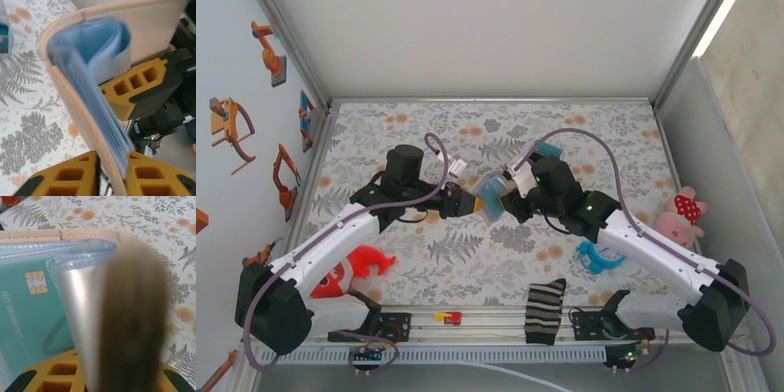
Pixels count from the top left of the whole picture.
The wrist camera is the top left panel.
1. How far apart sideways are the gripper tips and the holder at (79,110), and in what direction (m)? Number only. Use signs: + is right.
-0.013
